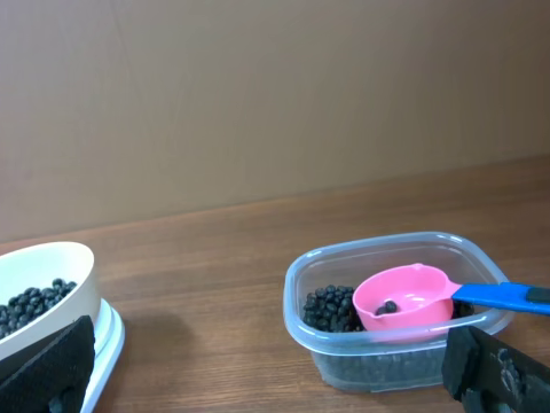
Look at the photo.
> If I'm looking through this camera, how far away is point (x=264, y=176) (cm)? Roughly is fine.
Roughly 62 cm.
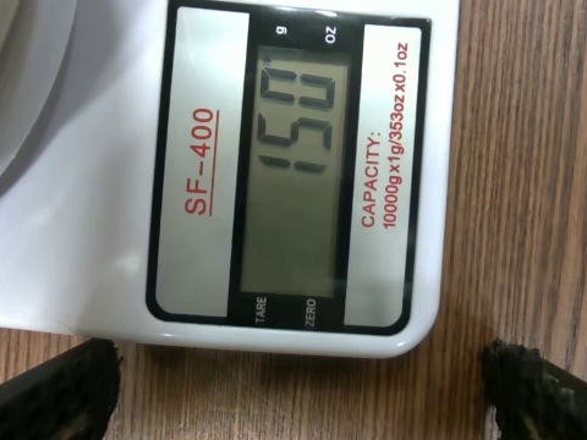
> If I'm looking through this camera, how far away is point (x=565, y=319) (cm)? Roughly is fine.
Roughly 9 cm.
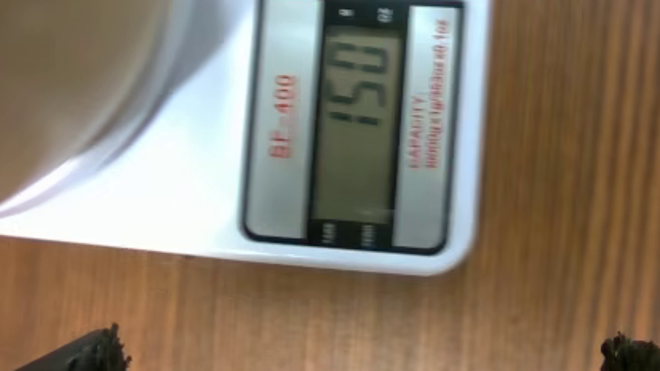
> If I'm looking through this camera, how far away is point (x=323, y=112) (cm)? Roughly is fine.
Roughly 14 cm.
